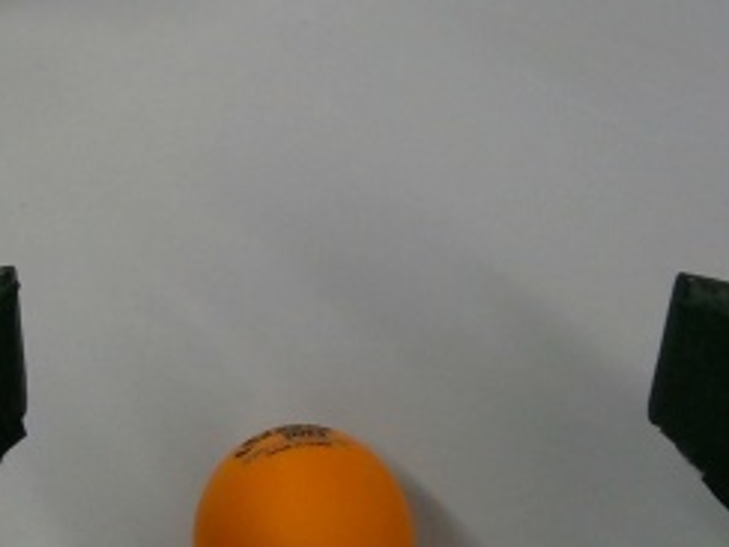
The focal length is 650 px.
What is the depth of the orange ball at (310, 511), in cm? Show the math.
Actual size: about 3.7 cm
Endpoints: (198, 511), (407, 511)
Size in the image = 407 - 198 = 209 px
Distance = focal length * actual size / size in the image = 650 * 3.7 / 209 = 11.5 cm
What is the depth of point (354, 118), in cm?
21.5
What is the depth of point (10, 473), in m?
0.15
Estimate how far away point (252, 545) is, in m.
0.11
